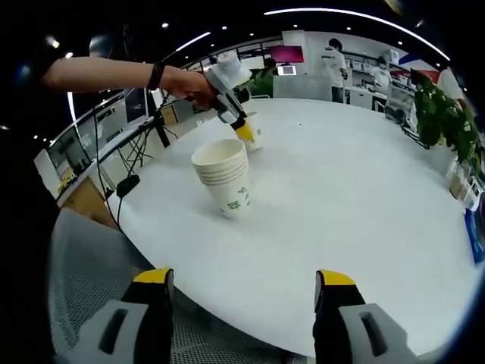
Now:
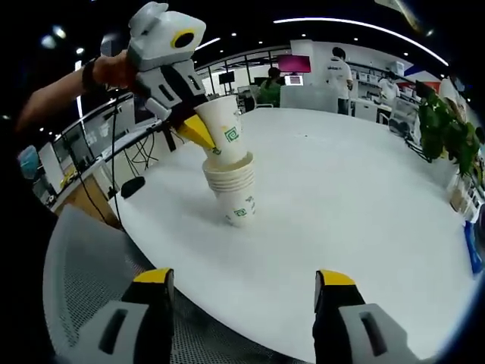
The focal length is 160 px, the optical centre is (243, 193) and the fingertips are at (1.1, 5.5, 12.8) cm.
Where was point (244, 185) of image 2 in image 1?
[235, 176]
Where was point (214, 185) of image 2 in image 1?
[205, 178]
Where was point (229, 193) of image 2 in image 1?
[221, 186]
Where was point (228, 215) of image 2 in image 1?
[222, 209]
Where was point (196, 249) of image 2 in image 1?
[193, 244]
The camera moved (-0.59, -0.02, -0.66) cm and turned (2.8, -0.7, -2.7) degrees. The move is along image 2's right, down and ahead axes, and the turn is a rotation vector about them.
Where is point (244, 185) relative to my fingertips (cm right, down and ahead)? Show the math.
Same point in image 1: (235, 176)
Lens distortion: small
Without the rotation = (235, 176) rotated by (-2.8, 0.7, 2.7) degrees = (238, 184)
Parallax in x = 238 - 244 = -6 px, too small to triangulate
Depth ~ 21.2 cm
Right of the camera = (x - centre x) * depth / focal length = (244 - 243) * 21.2 / 160 = 0.1 cm
Down from the camera = (y - centre y) * depth / focal length = (185 - 193) * 21.2 / 160 = -1.1 cm
Offset = (right, down, depth) - fingertips = (0.1, -1.1, 21.2) - (1.1, 5.5, 12.8) = (-1.0, -6.6, 8.4) cm
Is that point where the fingertips would close? no
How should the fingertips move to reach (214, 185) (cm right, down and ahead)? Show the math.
Same point in image 1: (205, 178)
Lens distortion: small
Without the rotation = (205, 178) rotated by (-2.8, 0.7, 2.7) degrees = (208, 184)
Parallax in x = 208 - 214 = -6 px, too small to triangulate
Depth ~ 21.4 cm
Right of the camera = (x - centre x) * depth / focal length = (214 - 243) * 21.4 / 160 = -3.9 cm
Down from the camera = (y - centre y) * depth / focal length = (185 - 193) * 21.4 / 160 = -1.1 cm
Offset = (right, down, depth) - fingertips = (-3.9, -1.1, 21.4) - (1.1, 5.5, 12.8) = (-5.0, -6.6, 8.6) cm
Is that point where the fingertips would close? no
